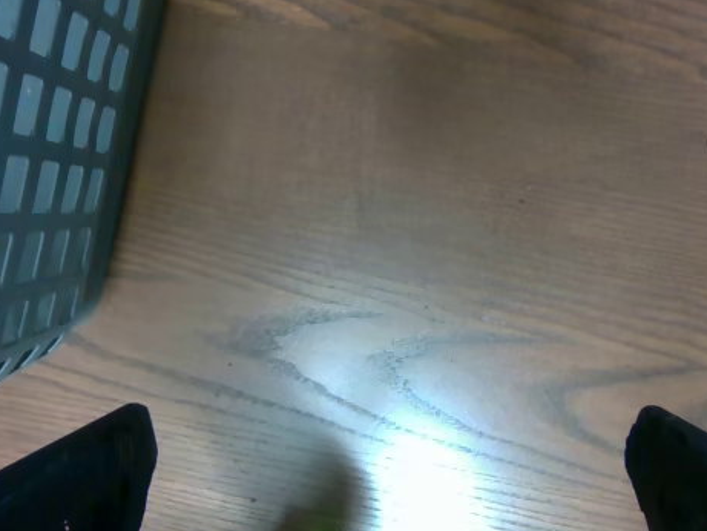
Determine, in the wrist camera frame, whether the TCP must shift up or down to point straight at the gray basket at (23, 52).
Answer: Go up.
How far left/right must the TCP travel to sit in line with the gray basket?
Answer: 15.4 centimetres to the left to line up with the gray basket.
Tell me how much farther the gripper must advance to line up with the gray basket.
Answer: 15.6 centimetres ahead.
